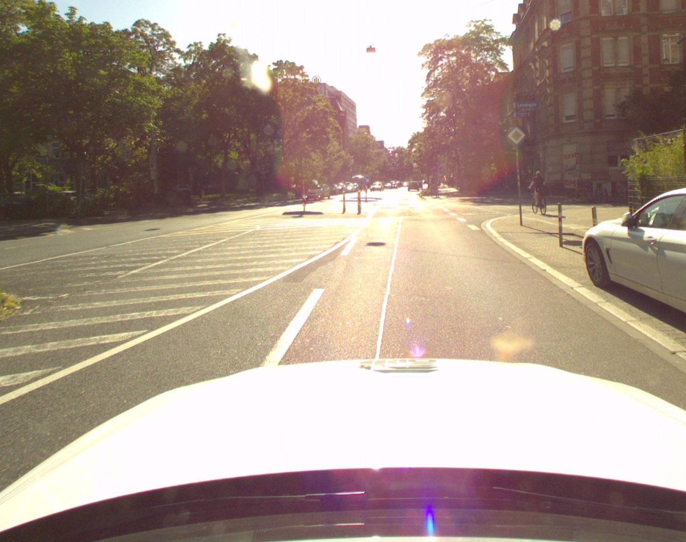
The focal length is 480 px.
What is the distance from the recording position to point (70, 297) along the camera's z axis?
689 centimetres

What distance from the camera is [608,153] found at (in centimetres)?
3011

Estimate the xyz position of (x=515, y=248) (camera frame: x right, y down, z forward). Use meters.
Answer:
(3.83, -0.49, 10.36)

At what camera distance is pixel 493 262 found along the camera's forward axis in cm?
861

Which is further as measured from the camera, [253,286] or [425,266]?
[425,266]

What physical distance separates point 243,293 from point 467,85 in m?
53.3

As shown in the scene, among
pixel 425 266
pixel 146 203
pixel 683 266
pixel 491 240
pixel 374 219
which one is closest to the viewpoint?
pixel 683 266

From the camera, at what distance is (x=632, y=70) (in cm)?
2869

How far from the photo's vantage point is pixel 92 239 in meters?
15.5

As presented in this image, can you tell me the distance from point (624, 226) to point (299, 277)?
4.70 m

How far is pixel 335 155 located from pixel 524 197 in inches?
1642

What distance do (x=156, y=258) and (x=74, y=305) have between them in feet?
12.4

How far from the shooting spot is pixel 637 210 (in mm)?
5404

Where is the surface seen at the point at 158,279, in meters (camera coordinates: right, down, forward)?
(-2.81, 0.08, 7.87)

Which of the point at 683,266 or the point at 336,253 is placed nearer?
the point at 683,266

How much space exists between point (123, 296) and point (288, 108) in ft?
141

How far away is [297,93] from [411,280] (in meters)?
49.6

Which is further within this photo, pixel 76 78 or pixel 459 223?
pixel 76 78

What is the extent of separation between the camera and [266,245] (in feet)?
37.9

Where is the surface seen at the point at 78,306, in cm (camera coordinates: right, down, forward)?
(-320, 37, 641)

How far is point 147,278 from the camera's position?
8108 millimetres

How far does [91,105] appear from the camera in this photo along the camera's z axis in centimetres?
2494

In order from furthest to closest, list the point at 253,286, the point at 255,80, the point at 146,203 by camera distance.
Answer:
the point at 255,80 > the point at 146,203 > the point at 253,286
